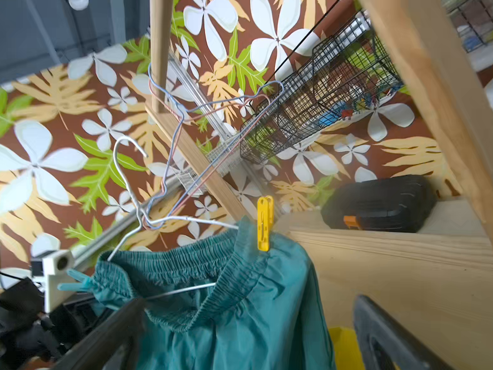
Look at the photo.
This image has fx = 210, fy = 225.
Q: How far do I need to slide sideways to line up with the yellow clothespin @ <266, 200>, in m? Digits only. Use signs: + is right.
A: +0.020
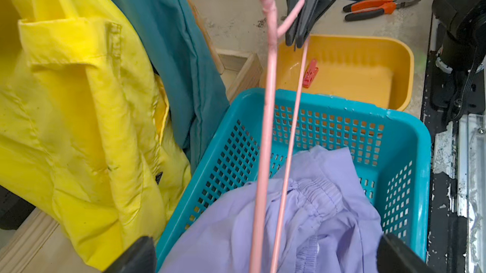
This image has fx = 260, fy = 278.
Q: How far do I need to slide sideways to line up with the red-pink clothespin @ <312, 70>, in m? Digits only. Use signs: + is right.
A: +0.088
